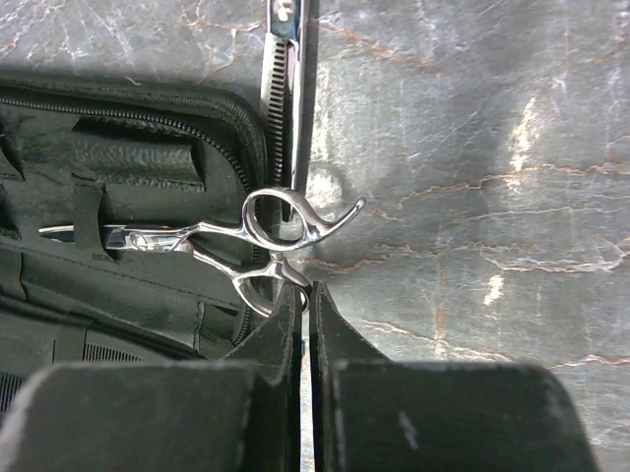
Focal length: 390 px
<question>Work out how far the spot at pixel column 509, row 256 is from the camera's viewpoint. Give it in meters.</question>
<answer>Looks like 0.127 meters.</answer>
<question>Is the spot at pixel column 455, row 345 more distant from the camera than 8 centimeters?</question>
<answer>yes</answer>
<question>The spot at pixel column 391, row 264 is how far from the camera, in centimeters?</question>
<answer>It's roughly 14.2 centimeters from the lens.</answer>
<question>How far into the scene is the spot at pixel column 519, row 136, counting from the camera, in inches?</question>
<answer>4.4 inches or so.</answer>
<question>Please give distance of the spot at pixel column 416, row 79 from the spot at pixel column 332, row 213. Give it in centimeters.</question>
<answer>Straight line: 5.3 centimeters.</answer>
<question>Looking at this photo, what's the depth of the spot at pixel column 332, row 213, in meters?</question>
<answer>I'd estimate 0.142 meters.</answer>
